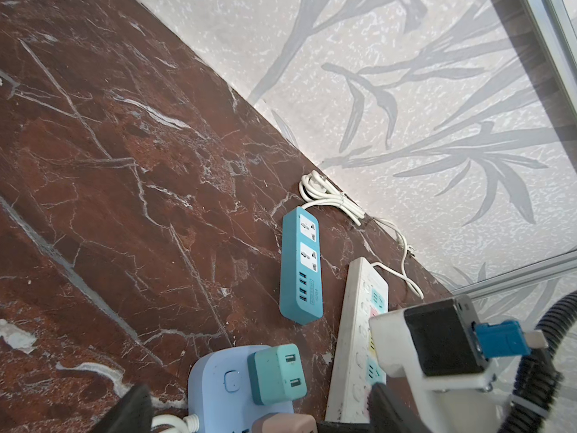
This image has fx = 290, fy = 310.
Query: In a coordinate system for this image where y increases upward, would the plug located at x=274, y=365 get a lower y value than the blue power strip located at x=300, y=280? Format: JSON
Result: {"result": "yes"}
Query: If the gripper visits the blue power strip located at x=300, y=280 and then comes home, is the outward part of the trip rightward as seen from the wrist camera? Format: JSON
Result: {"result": "yes"}
Query: Starting at the camera, which would the arm touch after the longer straight move, the white power strip located at x=355, y=374 or the plug? Format: JSON
Result: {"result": "the white power strip"}
